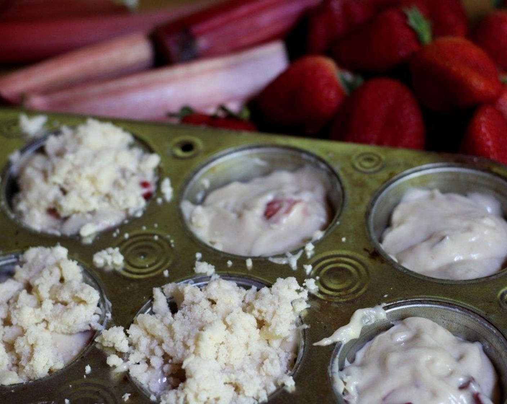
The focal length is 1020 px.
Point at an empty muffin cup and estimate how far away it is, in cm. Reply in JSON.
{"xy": [261, 201], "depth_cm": 44.2}
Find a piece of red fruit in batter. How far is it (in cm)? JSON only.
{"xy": [279, 207], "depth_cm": 43.8}
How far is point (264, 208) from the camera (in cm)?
44.0
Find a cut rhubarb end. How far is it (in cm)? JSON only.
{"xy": [173, 87], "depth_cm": 52.9}
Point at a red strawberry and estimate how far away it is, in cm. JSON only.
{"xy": [381, 40], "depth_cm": 50.1}
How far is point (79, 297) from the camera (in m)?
0.392
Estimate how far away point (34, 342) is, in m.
0.383
